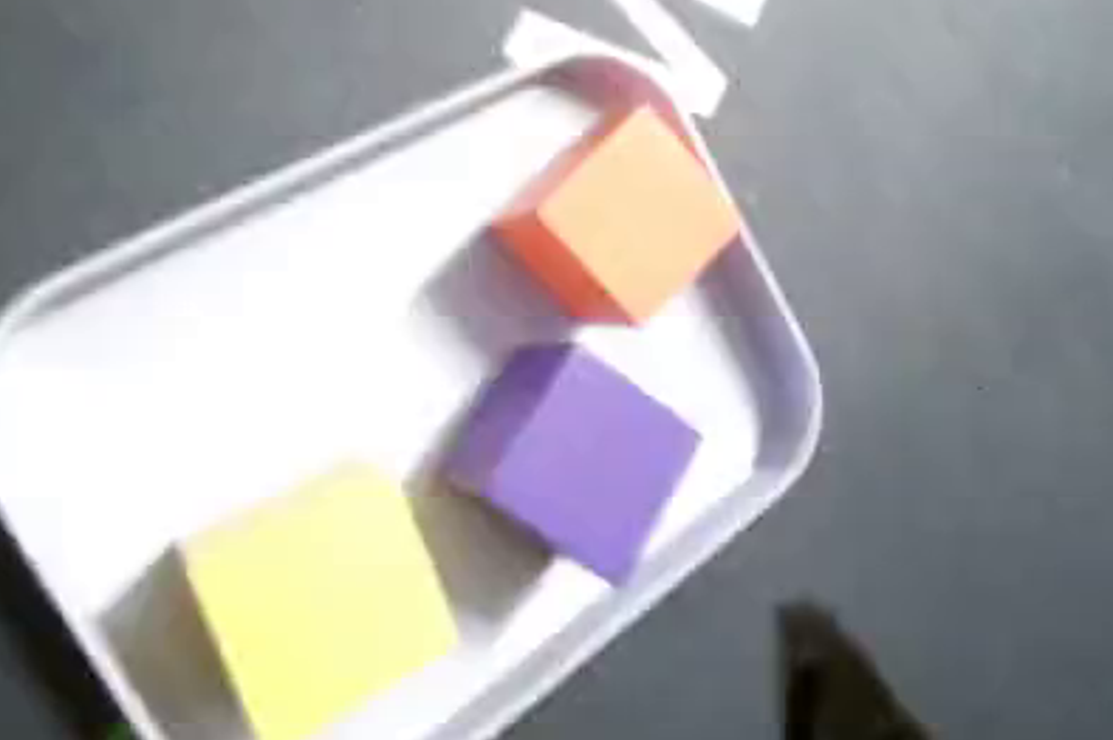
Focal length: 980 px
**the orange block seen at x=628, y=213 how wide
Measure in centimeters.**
3.0 cm

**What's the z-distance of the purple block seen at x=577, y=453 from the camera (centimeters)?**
Looks like 13.3 cm.

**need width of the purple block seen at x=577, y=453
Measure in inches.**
It measures about 1.2 in.

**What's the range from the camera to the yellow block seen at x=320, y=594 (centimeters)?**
I'd estimate 12.1 cm.

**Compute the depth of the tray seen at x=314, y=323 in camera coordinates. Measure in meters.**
Approximately 0.136 m.

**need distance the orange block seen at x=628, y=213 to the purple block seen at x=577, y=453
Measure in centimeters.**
Straight line: 3.4 cm.

